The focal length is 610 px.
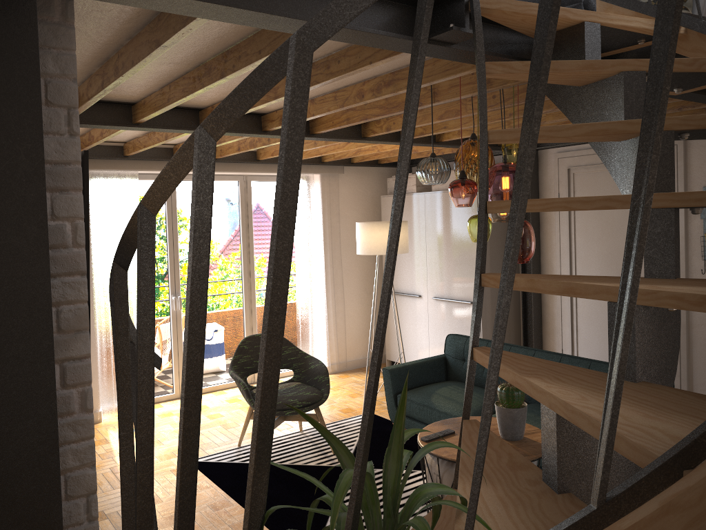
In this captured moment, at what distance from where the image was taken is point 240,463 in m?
4.44

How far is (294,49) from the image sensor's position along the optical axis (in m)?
1.02

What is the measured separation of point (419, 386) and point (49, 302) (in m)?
3.76

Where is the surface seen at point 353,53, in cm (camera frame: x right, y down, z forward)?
(0, -79, 259)

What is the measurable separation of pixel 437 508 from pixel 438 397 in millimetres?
3027

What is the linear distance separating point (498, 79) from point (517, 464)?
2.03 meters

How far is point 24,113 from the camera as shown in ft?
4.57

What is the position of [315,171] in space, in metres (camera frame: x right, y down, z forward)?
(-0.41, -0.74, 6.69)

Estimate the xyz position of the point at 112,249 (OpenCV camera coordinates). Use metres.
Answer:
(-2.16, 0.09, 5.49)

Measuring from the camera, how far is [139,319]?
132 centimetres

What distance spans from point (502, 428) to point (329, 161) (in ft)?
13.4

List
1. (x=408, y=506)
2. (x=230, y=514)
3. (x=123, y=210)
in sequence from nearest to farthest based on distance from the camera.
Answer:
1. (x=408, y=506)
2. (x=230, y=514)
3. (x=123, y=210)

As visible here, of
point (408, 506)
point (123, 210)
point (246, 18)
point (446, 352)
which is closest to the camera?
point (408, 506)

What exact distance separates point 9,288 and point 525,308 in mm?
5303

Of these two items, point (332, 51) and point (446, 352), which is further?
point (446, 352)

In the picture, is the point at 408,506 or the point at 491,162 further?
the point at 491,162

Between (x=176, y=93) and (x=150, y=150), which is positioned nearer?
(x=176, y=93)

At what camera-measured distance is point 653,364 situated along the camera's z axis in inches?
59.3

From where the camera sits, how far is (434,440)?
3121mm

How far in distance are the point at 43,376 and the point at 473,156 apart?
2399 mm

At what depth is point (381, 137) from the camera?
16.0 ft

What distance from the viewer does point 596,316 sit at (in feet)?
18.0

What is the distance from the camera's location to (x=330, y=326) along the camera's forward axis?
22.6ft
